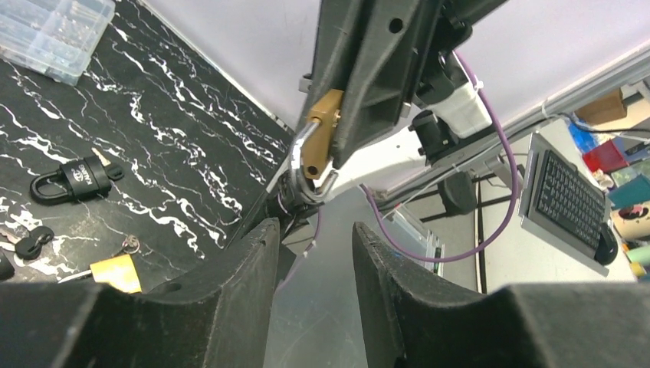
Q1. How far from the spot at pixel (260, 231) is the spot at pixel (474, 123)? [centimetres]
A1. 43.5 centimetres

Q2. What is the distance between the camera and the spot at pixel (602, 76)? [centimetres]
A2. 58.0 centimetres

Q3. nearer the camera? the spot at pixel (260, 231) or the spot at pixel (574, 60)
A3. The spot at pixel (260, 231)

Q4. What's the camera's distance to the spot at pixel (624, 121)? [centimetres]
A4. 296.5 centimetres

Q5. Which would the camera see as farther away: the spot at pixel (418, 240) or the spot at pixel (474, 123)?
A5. The spot at pixel (418, 240)

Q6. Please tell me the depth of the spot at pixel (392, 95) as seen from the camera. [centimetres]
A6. 20.0 centimetres

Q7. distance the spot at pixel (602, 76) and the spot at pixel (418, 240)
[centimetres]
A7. 57.9 centimetres

